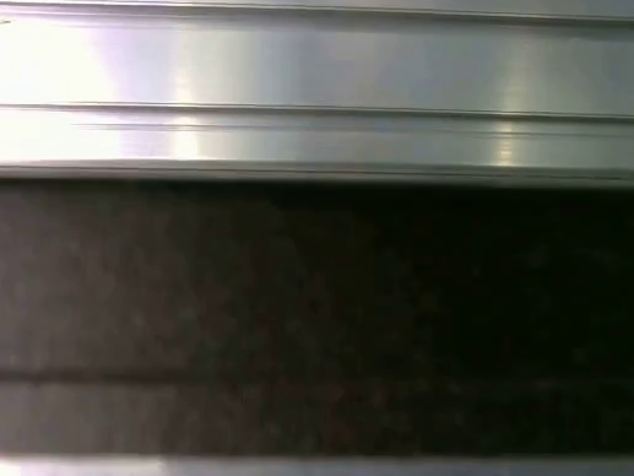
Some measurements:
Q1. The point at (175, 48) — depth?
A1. roughly 0.195 m

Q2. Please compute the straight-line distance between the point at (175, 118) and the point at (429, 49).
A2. roughly 0.104 m

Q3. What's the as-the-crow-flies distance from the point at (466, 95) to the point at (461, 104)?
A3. roughly 0.004 m

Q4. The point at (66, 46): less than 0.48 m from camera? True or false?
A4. true

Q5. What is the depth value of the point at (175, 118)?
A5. roughly 0.196 m

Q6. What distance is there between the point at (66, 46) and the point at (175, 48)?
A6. roughly 0.042 m

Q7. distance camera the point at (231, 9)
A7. roughly 0.194 m

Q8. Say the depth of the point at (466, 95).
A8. roughly 0.194 m

